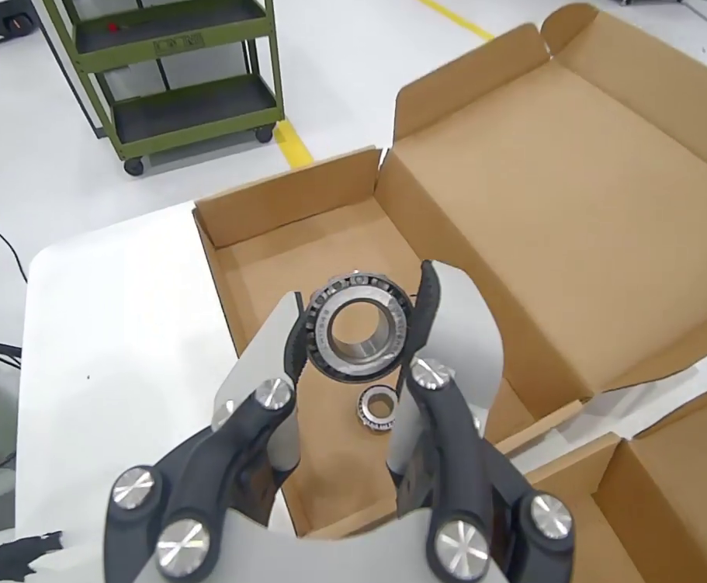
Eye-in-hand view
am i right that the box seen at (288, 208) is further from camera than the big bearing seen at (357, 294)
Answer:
yes
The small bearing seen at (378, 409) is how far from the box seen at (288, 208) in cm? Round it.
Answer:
23
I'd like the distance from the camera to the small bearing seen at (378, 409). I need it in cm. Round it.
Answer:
31
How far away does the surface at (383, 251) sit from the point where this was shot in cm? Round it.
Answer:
40
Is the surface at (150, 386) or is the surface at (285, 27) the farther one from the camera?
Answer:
surface at (285, 27)
